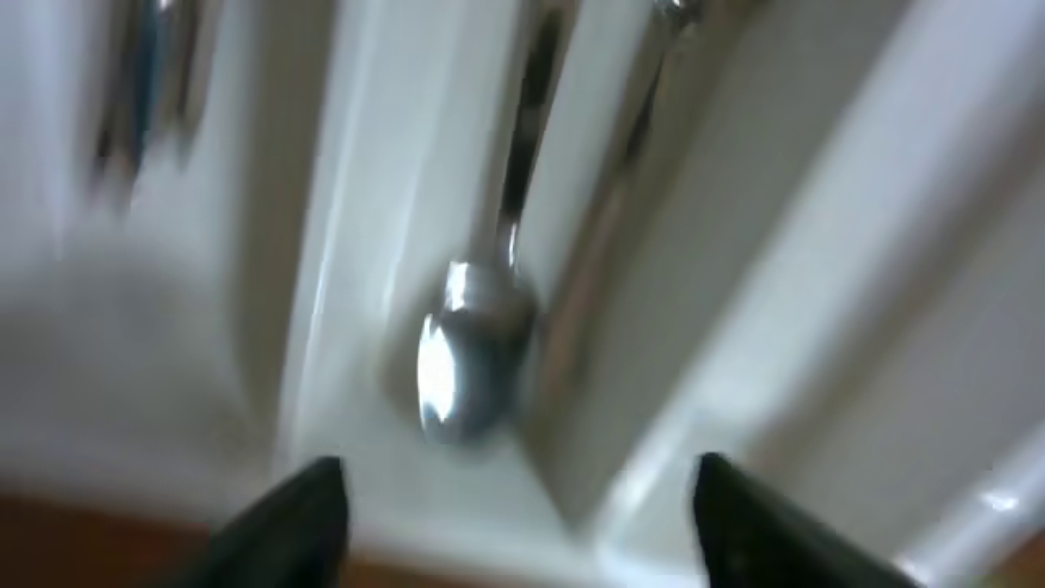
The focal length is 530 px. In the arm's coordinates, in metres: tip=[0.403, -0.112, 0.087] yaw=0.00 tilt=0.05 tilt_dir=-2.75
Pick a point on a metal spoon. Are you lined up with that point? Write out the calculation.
Metal spoon: pixel (474, 343)
Where the gripper would land: (535, 266)
Gap right in the picture ≈ -0.020 m
Gap up in the picture ≈ -0.024 m
Picture right, in the arm's axes = (cos(yaw), sin(yaw)) = (cos(0.00), sin(0.00)) = (1.000, 0.000)
Picture up, in the arm's axes = (-sin(yaw), cos(yaw)) = (0.000, 1.000)
Move = gap right × picture right + gap up × picture up = -0.020 × (1.000, 0.000) + (-0.024) × (0.000, 1.000) = (-0.020, -0.024) m
Goal = tip + move = (0.403, -0.112) + (-0.020, -0.024) = (0.383, -0.136) m
Length of the move = √((-0.020)² + (-0.024)²) = 0.031 m
Lined up (within 0.02 m)? 0.031 ≥ 0.02, so no
